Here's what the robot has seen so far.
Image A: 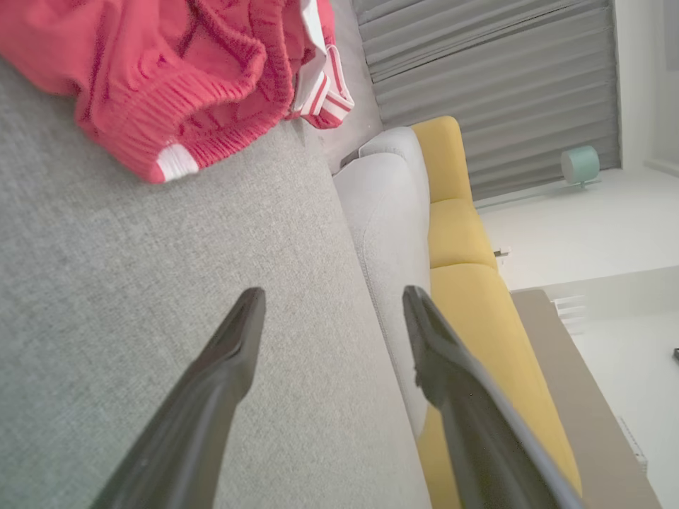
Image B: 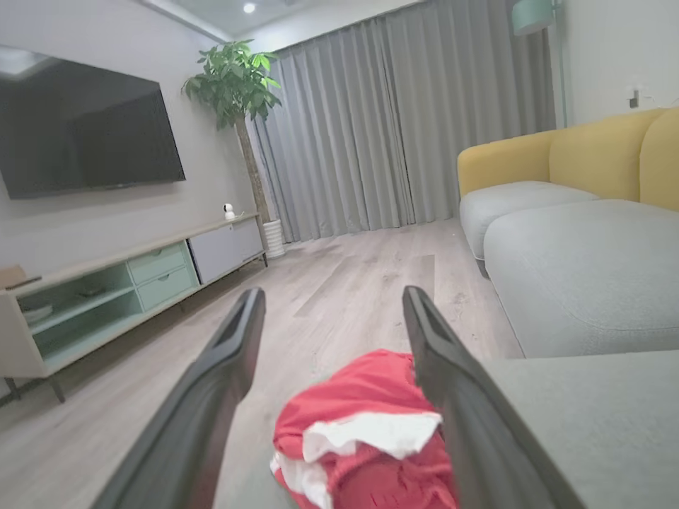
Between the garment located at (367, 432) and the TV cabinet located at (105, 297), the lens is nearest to the garment.
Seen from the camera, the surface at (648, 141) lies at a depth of 1.33 meters.
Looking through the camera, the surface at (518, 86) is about 3.32 meters away.
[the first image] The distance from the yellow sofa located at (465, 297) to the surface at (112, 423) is 1.45 meters.
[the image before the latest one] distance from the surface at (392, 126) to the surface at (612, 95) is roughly 2.00 meters
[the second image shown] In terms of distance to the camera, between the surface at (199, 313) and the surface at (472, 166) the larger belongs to the surface at (472, 166).
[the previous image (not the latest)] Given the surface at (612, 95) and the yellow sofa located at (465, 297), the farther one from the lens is the surface at (612, 95).
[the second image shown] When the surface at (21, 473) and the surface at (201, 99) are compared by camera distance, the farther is the surface at (201, 99).
